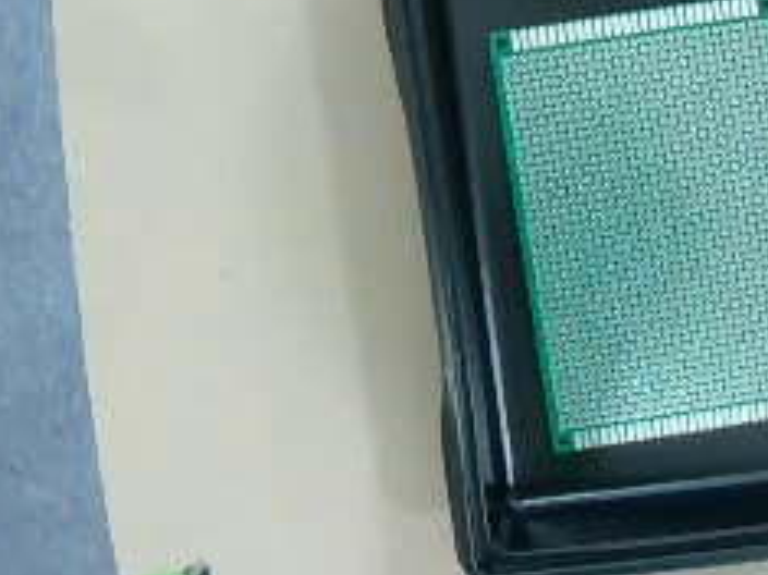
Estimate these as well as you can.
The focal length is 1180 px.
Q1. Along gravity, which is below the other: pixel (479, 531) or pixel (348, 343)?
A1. pixel (348, 343)

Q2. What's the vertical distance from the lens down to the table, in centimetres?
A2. 32.4 cm

